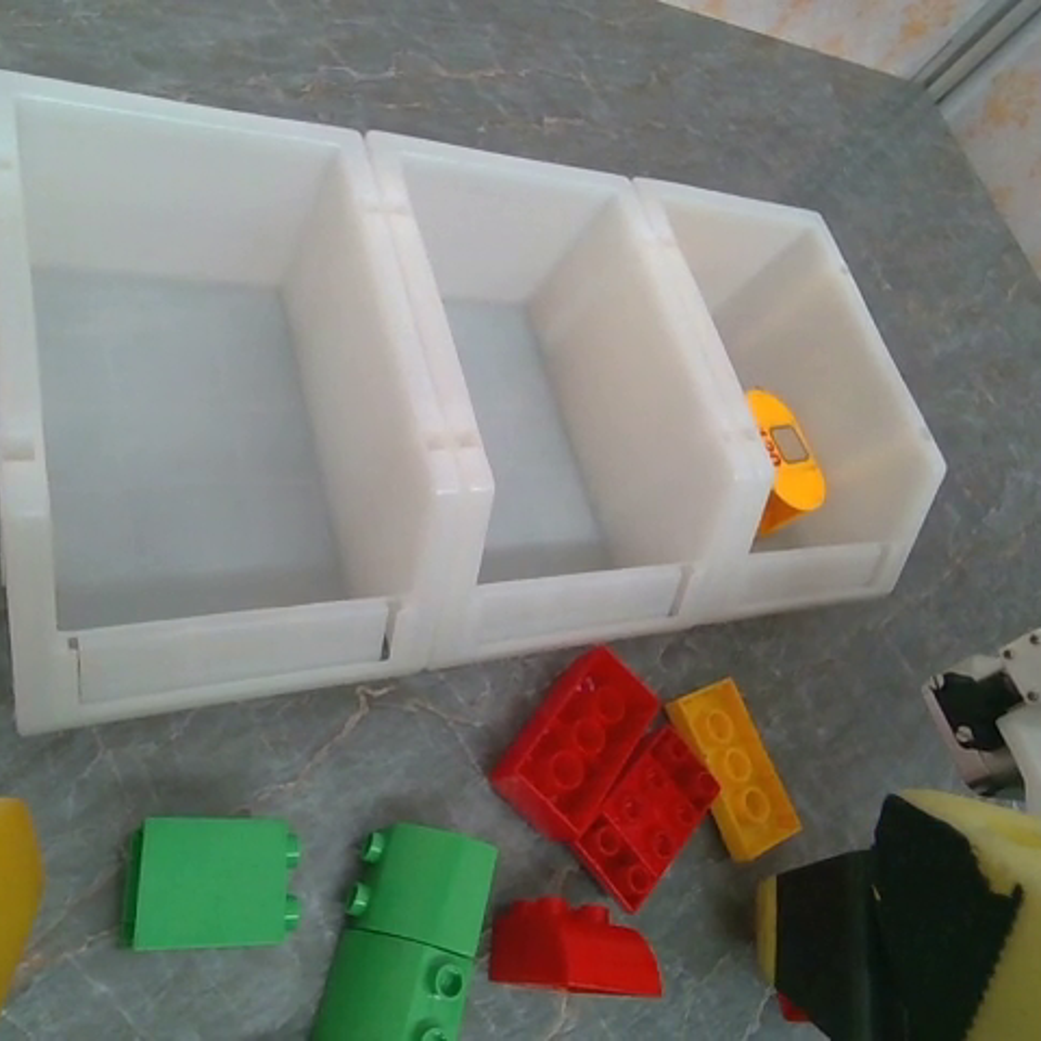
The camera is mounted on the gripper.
How wide does the green block at pixel (204, 877) measure?
A. 7.8 centimetres
B. 4.1 centimetres
B
What's the camera depth reading for the green block at pixel (204, 877)?
A. 41.8 centimetres
B. 22.1 centimetres
B
From where this photo was taken, how far away is the green brick at pixel (421, 890)?
A. 12.7 centimetres
B. 48.4 centimetres
C. 24.8 centimetres
C
Quick one: is the green brick at pixel (421, 890) under 6.4 centimetres wide?
A. No
B. Yes
B
